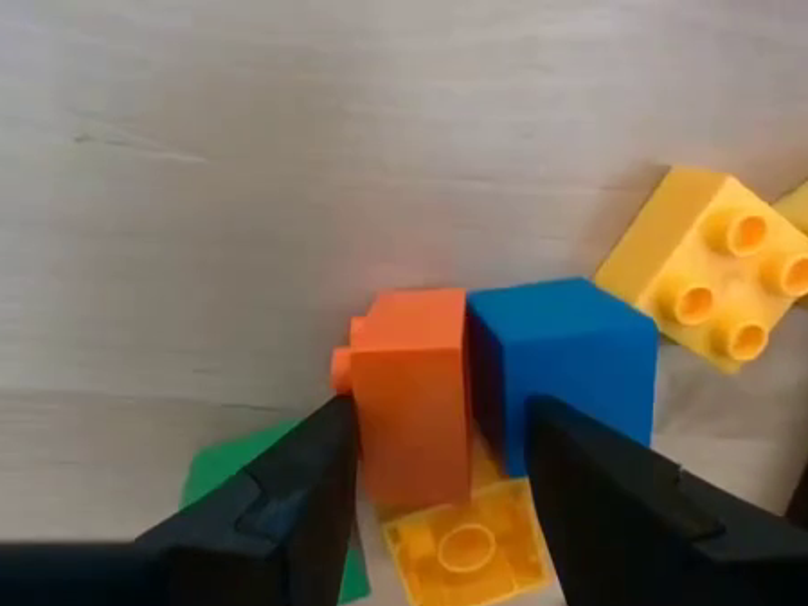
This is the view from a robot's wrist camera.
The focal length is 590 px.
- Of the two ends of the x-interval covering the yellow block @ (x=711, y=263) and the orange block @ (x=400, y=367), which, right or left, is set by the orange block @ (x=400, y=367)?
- Left
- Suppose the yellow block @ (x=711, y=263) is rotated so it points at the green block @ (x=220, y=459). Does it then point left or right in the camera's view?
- Left
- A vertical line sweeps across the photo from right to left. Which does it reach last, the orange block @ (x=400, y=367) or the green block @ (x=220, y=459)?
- The green block
